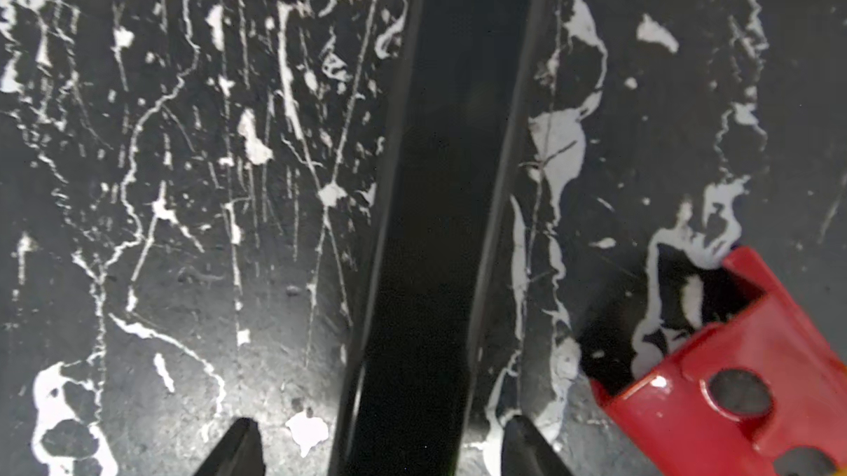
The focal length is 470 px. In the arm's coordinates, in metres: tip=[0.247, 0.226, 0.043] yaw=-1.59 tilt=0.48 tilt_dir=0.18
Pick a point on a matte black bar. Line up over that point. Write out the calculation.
Matte black bar: pixel (383, 394)
Where the gripper would land: (393, 432)
Error right in the picture ≈ -0.002 m
Error up in the picture ≈ 0.007 m
Picture right, in the arm's axes = (cos(yaw), sin(yaw)) = (cos(-1.59), sin(-1.59)) = (-0.019, -1.000)
Picture up, in the arm's axes = (-sin(yaw), cos(yaw)) = (1.000, -0.019)
Move = error right · picture right + error up · picture up = -0.002 · (-0.019, -1.000) + 0.007 · (1.000, -0.019) = (0.007, 0.002) m
Goal = tip + move = (0.247, 0.226) + (0.007, 0.002) = (0.254, 0.228) m
Length of the move = √(0.007² + 0.002²) = 0.007 m
Lined up already (within 0.02 m)? 0.007 < 0.02, so yes
